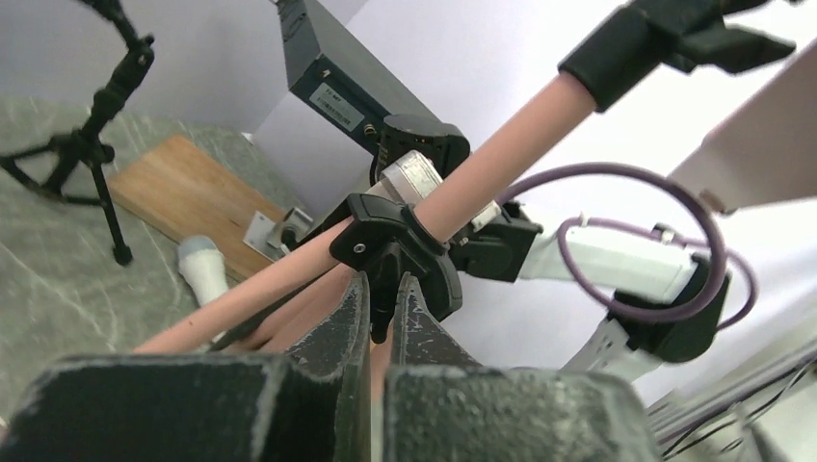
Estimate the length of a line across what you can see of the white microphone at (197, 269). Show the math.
Actual size ≈ 4.8 cm
Edge pixels: (184, 278), (222, 255)
Size in pixels = √((222 - 184)² + (278 - 255)²) = 44 px
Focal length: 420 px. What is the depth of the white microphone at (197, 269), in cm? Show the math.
Distance from the camera = focal length · actual size / size in pixels = 420 · 4.8 / 44 = 45.8 cm
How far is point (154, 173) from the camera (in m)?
0.557
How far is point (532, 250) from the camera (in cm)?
36.7
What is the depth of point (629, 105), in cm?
74.5
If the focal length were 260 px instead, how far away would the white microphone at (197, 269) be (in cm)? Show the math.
Distance from the camera = focal length · actual size / size in pixels = 260 · 4.8 / 44 = 28.4 cm
